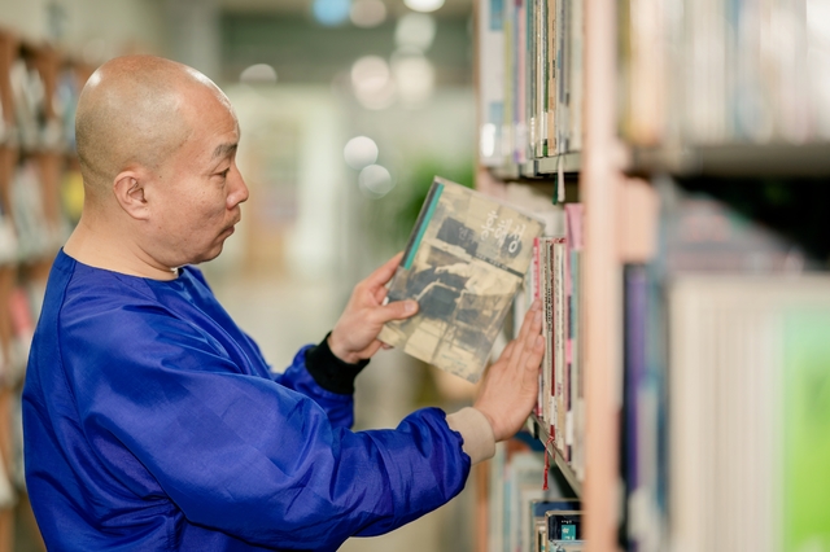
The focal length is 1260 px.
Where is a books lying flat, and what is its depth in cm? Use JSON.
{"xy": [459, 276], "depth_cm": 146.3}
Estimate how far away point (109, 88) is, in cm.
142.5
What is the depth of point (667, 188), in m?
1.093
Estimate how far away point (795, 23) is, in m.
1.037
